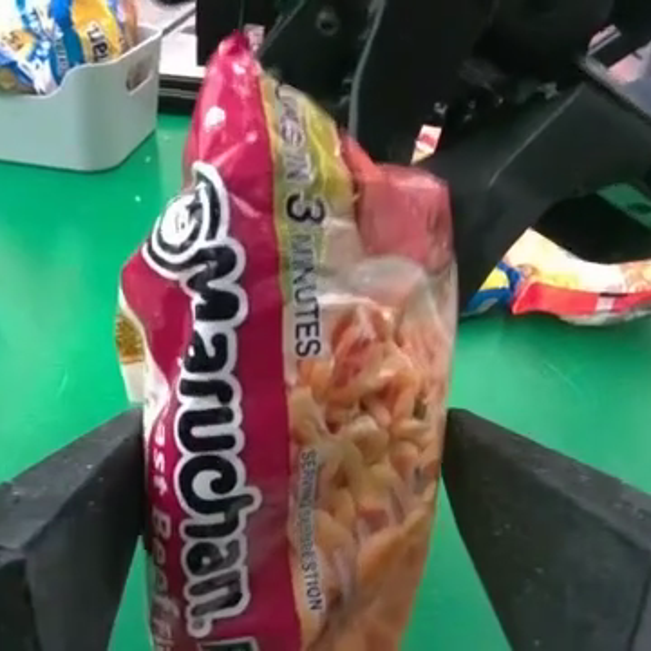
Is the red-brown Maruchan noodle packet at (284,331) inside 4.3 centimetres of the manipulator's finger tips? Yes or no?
Yes.

